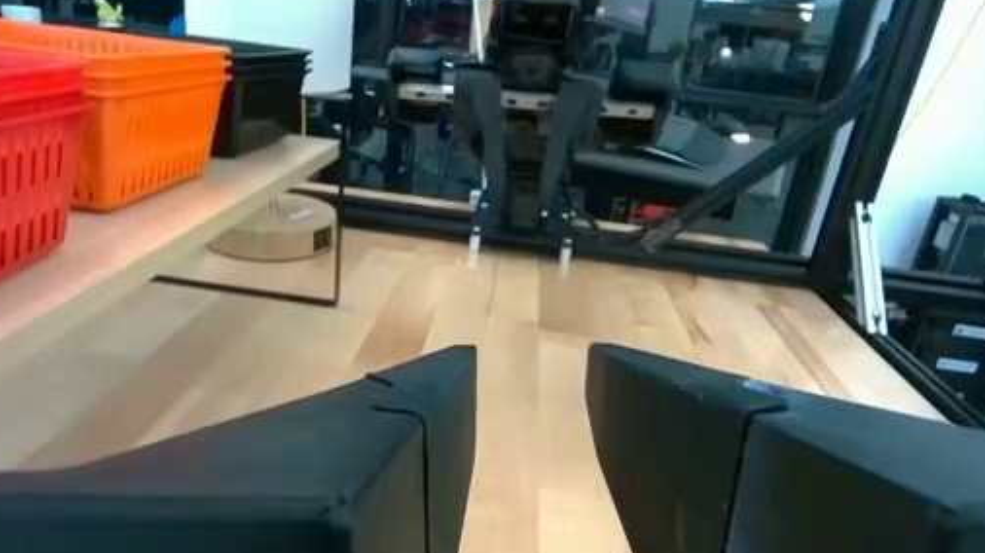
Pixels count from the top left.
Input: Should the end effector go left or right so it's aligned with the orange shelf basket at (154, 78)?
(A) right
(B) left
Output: (B)
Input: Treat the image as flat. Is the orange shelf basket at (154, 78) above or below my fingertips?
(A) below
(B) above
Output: (B)
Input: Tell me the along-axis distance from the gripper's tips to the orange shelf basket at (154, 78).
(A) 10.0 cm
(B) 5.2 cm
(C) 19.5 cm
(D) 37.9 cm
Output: (C)
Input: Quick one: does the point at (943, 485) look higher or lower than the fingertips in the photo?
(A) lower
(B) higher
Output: (A)
